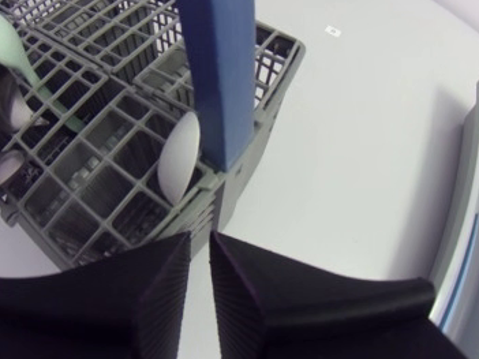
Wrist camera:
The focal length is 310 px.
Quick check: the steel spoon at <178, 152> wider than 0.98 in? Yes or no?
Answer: no
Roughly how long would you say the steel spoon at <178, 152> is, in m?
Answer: 0.028
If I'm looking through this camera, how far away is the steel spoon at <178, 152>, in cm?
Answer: 9.5
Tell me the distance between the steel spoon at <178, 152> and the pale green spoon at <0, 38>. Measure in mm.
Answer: 97
